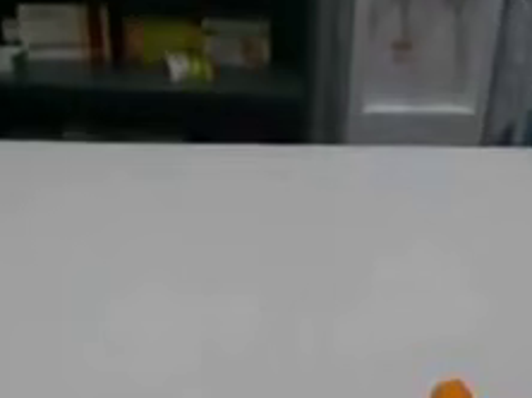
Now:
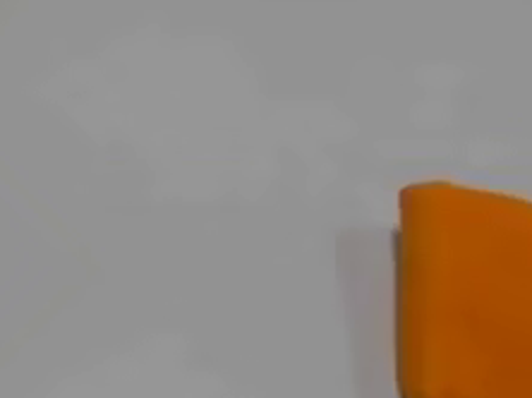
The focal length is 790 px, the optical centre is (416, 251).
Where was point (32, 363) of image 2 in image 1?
out of view
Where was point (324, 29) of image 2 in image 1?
[88, 366]
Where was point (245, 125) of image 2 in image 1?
out of view
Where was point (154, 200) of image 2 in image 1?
out of view
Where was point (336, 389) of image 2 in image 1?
out of view
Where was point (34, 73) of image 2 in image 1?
out of view
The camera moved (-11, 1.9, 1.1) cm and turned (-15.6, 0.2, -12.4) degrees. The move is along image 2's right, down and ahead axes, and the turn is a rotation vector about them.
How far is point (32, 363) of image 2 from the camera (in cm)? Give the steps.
Same point in image 1: out of view, so can't triangulate
Estimated depth ≈ 21.2 cm
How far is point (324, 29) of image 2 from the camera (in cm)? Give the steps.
Same point in image 1: (88, 366)
Lens distortion: small
Without the rotation = (88, 366) rotated by (15.6, -0.2, 12.4) degrees = (88, 77)
Shift in x = 88 − 324 = -236 px
Pixels from centre = 88 − 416 = -328 px
Depth = (focal length × move right − pixels from centre × move ahead) / shift = (790 × (-11) − (-328) × 1.1) / (-236) = (-8690 − (-360.8)) / (-236) = -8329.2 / (-236) = 35.3 cm
